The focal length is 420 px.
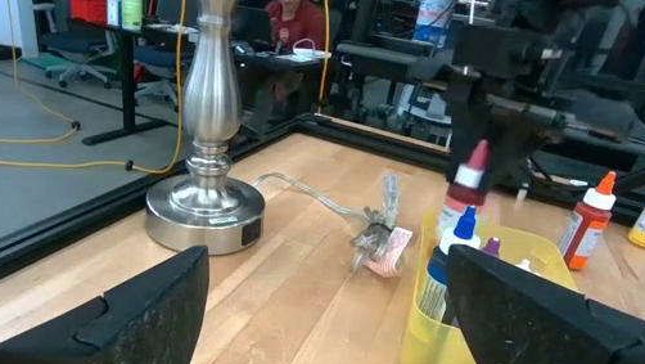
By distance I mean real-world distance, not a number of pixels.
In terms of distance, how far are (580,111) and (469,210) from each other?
0.364 feet

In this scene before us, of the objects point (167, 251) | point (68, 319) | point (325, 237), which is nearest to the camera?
point (68, 319)

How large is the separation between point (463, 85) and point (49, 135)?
2.576 metres

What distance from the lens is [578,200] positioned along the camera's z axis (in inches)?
27.38

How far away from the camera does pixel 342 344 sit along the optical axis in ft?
1.058

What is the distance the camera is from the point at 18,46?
134.54 inches

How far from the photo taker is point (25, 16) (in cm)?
336.0

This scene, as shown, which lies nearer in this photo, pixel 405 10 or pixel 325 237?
pixel 325 237

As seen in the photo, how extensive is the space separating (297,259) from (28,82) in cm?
366.6

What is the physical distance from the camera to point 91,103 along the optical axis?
2.954 m

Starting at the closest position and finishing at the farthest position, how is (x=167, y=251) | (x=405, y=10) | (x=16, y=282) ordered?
(x=16, y=282) < (x=167, y=251) < (x=405, y=10)

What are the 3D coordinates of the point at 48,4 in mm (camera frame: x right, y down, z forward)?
(-2306, -1493, 3351)

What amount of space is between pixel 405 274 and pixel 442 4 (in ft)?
5.155

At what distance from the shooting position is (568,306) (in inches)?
2.90

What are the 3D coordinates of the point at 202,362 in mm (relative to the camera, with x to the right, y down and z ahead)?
(-84, 125, 280)

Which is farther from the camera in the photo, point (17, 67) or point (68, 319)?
point (17, 67)

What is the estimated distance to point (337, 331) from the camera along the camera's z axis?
335 millimetres

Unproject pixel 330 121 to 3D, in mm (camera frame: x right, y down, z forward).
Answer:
(16, -127, 885)

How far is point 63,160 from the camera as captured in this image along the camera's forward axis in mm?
2078

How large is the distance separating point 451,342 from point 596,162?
0.750 metres

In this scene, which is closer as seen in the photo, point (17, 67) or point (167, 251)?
point (167, 251)

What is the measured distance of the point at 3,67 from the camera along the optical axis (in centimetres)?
337.2

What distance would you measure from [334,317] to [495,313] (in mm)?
280
